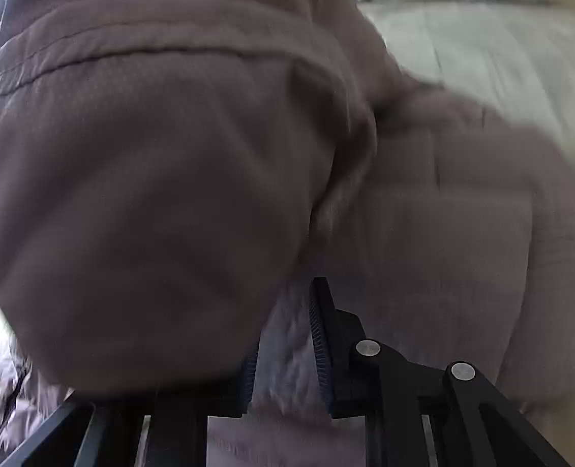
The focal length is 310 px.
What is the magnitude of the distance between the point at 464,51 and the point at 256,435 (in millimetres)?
441

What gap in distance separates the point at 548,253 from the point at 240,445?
19.7cm

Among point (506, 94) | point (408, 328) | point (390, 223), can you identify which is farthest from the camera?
point (506, 94)

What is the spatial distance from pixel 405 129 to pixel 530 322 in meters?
0.16

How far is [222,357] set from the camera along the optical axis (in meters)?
0.07

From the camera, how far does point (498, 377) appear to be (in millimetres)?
115

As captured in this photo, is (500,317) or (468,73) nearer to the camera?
(500,317)

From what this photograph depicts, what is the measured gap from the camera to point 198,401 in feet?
0.21

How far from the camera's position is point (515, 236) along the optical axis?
147mm

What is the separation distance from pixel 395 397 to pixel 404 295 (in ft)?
0.33

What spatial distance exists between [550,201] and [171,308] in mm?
218

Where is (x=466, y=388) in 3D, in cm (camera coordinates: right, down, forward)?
(4.5, 4.0, 6.2)

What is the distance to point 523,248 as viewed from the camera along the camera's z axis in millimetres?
141

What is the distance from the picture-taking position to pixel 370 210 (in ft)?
0.61

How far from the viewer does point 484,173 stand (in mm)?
178

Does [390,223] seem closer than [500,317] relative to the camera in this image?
No

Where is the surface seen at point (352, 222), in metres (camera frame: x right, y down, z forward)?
(0.039, -0.007, 0.188)

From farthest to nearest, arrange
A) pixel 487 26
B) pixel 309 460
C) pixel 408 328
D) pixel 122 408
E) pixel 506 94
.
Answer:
1. pixel 487 26
2. pixel 506 94
3. pixel 408 328
4. pixel 309 460
5. pixel 122 408

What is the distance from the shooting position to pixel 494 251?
0.482 ft

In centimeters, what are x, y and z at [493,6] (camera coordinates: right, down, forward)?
(38.1, -39.6, 35.7)

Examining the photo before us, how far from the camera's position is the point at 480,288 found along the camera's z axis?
14.0 centimetres

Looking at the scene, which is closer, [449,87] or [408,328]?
[408,328]

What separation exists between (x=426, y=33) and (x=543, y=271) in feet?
1.28
